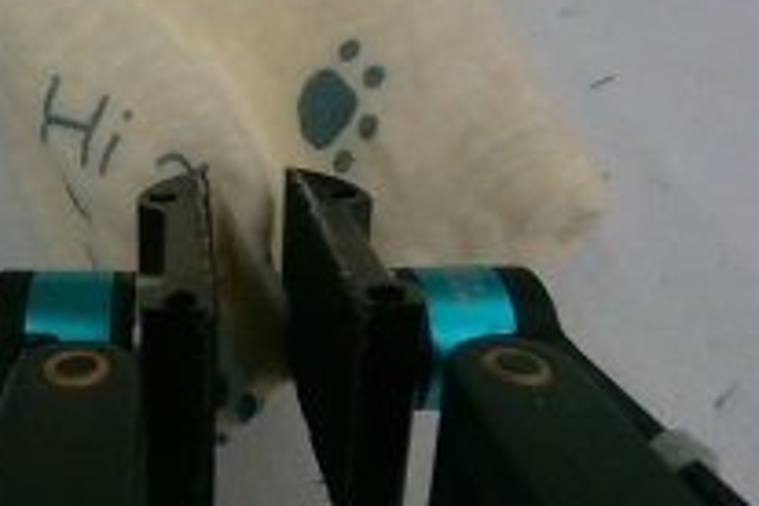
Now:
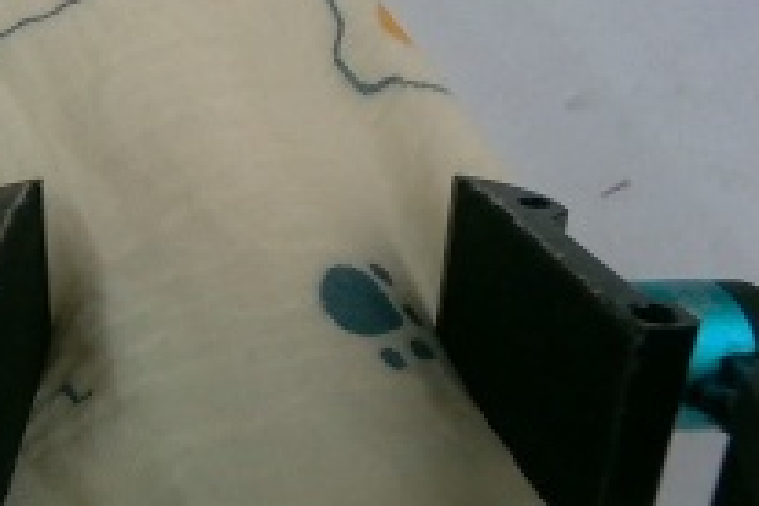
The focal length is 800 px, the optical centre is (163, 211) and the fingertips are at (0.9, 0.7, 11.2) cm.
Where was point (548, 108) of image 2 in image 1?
[543, 16]
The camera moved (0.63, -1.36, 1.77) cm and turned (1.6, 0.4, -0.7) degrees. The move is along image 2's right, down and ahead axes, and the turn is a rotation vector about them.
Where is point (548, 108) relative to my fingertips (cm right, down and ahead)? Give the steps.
In image 1: (543, 16)
Lens distortion: small
With the camera's turn undone = (543, 16) rotated by (-1.6, -0.4, 0.7) degrees = (536, 45)
Parallax in y = 45 − 108 = -63 px
Pixels from centre = 45 − 211 = -166 px
Depth = (focal length × move down − pixels from centre × move ahead) ÷ parallax = (800 × (-1.36) − (-166) × 1.77) ÷ (-63) = (-1088 − (-293.82)) ÷ (-63) = -794.18 ÷ (-63) = 12.6 cm
Right of the camera = (x − centre x) × depth ÷ focal length = (548 − 163) × 12.6 ÷ 800 = 6.1 cm
Down from the camera = (y − centre y) × depth ÷ focal length = (108 − 211) × 12.6 ÷ 800 = -1.6 cm
From the fingertips = (right, down, depth) − fingertips = (6.1, -1.6, 12.6) − (0.9, 0.7, 11.2) = (5.2, -2.3, 1.4) cm
Between the fingers? no
